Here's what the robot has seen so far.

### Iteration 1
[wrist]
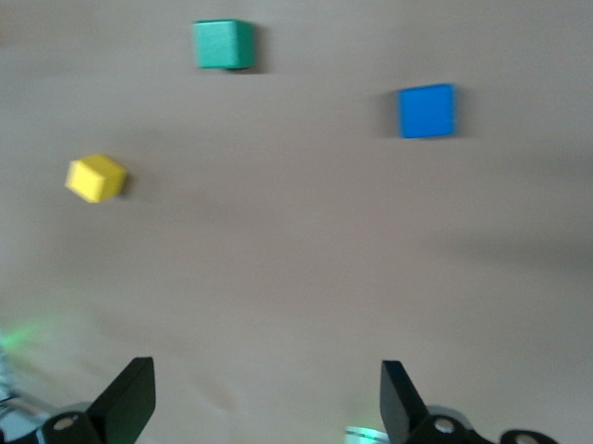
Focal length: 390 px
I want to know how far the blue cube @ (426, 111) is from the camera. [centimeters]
39.4 centimetres.
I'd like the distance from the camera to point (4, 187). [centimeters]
69.0 centimetres.

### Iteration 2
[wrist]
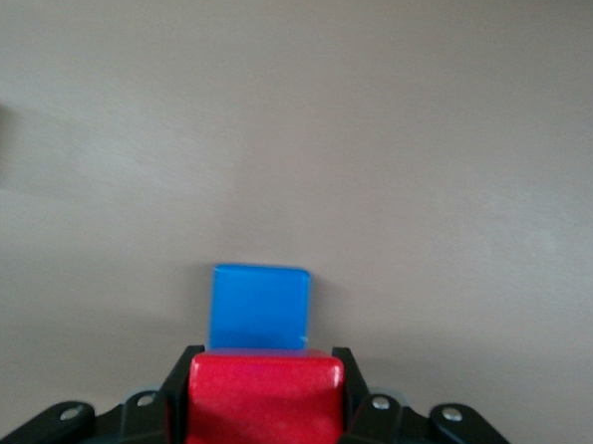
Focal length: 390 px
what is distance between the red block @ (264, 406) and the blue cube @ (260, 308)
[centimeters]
8.0 centimetres.
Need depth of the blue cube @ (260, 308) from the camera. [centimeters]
20.3 centimetres.
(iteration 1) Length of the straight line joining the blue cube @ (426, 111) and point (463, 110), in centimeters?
5.9 centimetres.

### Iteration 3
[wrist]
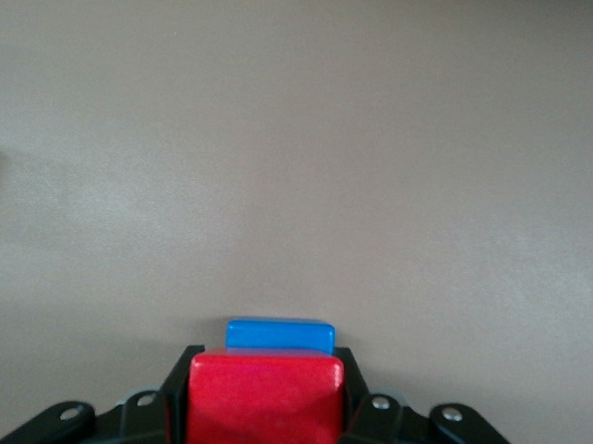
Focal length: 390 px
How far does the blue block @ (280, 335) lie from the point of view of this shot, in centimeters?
17.3 centimetres.
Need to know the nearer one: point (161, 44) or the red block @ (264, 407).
The red block @ (264, 407).
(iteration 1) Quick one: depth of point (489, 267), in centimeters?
47.7 centimetres.
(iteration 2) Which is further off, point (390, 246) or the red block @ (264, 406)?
Point (390, 246).
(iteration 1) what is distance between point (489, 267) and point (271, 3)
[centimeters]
41.0 centimetres.
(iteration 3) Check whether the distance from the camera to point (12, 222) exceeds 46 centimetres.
No.
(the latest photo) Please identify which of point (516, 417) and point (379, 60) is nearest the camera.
Point (516, 417).
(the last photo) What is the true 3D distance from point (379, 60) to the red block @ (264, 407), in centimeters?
22.1 centimetres.
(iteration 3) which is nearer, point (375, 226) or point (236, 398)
Point (236, 398).
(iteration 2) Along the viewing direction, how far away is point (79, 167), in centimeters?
24.8 centimetres.
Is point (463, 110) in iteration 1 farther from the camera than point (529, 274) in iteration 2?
Yes.
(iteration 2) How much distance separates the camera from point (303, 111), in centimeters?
25.4 centimetres.
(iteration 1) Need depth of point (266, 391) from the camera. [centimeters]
68.3 centimetres.
